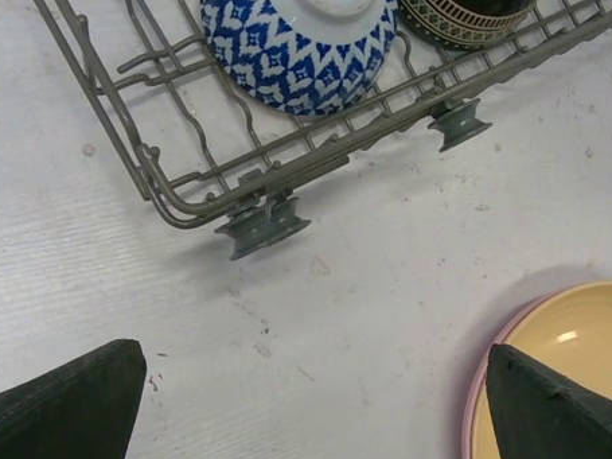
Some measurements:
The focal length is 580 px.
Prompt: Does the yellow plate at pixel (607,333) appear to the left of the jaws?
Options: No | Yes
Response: No

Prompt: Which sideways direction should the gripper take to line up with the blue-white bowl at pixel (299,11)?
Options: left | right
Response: left

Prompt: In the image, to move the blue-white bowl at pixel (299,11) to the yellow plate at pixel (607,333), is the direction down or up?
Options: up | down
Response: down

